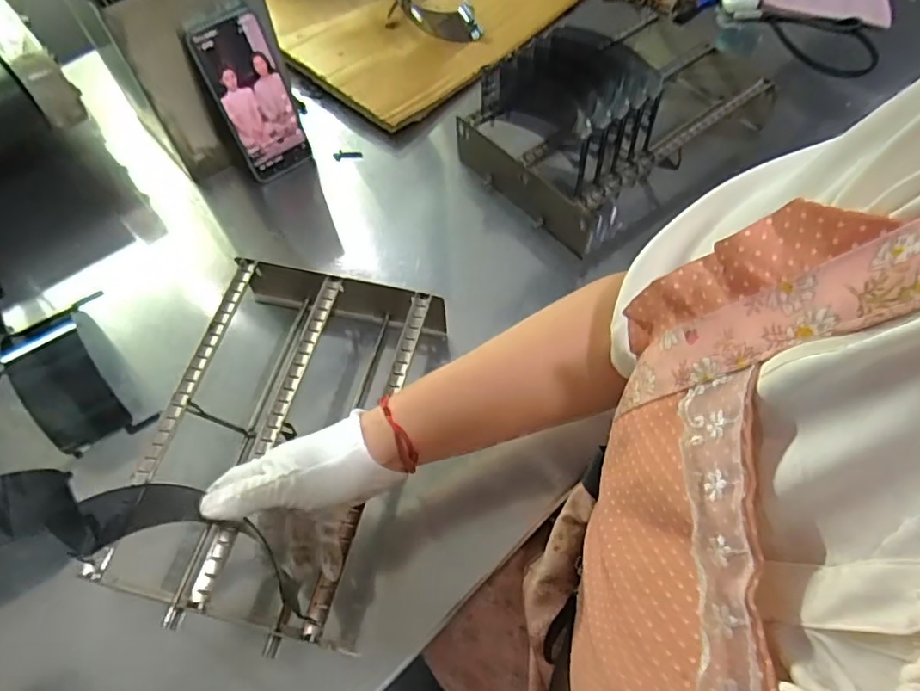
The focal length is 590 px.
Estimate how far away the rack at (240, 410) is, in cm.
51.5
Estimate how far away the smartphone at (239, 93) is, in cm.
63.2
